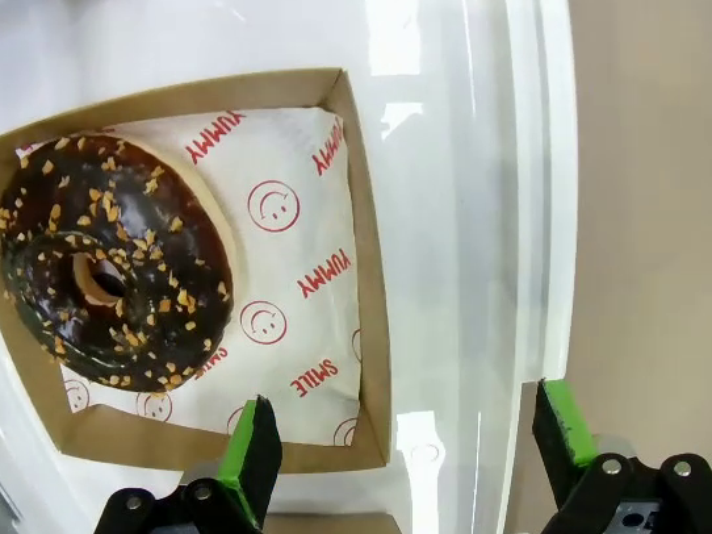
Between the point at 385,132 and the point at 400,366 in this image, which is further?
the point at 400,366

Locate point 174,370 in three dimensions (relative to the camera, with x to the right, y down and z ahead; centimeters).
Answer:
(-6.0, 3.4, 14.6)

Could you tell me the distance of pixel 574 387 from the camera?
0.190 meters

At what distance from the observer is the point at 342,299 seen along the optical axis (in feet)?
0.548

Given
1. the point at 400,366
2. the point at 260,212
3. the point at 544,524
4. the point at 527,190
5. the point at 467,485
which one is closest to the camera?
the point at 527,190

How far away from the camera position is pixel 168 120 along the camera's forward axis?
5.54 inches

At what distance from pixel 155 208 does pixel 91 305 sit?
0.051 metres

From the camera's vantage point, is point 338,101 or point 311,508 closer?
point 338,101

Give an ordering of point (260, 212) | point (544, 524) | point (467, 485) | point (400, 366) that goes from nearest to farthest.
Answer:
point (260, 212)
point (400, 366)
point (467, 485)
point (544, 524)

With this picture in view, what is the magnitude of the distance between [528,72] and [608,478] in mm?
108

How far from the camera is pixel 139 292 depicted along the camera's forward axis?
132 millimetres

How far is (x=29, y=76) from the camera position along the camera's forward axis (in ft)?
0.455

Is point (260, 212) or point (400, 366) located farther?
point (400, 366)

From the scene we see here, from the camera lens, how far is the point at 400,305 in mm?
168

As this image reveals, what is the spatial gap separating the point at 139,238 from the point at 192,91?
45 mm

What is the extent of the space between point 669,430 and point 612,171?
0.148 metres

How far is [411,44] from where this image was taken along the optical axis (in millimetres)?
135

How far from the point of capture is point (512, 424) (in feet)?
0.552

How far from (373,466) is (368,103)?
0.121m

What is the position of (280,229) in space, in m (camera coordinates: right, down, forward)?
(-0.025, -0.013, 0.158)

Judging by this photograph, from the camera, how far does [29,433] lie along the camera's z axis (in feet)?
0.676

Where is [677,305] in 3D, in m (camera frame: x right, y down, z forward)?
(0.141, 0.018, 0.176)

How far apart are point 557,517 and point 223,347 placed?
135mm
